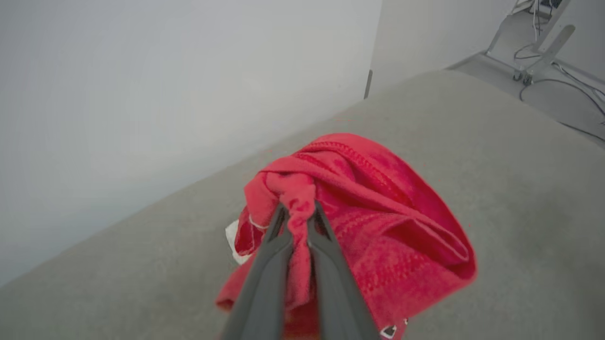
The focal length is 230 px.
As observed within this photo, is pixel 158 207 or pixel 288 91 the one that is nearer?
pixel 158 207

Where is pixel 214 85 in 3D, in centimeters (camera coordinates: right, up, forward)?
(-15.2, 13.9, 41.0)

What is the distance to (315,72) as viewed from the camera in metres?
0.521

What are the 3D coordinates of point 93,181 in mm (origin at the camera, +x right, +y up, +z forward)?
(-365, -31, 398)

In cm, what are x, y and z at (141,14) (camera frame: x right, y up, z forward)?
(-20.4, 19.2, 28.7)

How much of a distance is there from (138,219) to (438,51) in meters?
1.091

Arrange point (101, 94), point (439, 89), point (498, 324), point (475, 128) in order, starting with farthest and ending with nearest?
point (439, 89), point (475, 128), point (101, 94), point (498, 324)

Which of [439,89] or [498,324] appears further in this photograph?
[439,89]

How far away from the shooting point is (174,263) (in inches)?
11.18

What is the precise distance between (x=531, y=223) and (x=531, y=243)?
0.033m

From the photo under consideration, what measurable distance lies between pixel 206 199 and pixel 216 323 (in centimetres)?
16.3

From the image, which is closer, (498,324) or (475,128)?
(498,324)

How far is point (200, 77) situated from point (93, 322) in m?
0.361

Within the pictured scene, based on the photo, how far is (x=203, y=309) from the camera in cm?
25.0

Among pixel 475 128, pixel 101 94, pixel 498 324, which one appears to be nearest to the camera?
pixel 498 324

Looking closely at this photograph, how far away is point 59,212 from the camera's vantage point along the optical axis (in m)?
0.364

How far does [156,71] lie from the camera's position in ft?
1.118

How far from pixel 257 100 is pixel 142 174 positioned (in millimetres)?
267

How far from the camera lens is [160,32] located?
12.25 inches

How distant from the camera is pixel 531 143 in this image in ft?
1.283

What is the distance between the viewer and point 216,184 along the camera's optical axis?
1.178 ft

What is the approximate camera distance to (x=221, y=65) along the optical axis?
391 mm

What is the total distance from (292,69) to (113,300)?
1.524 ft
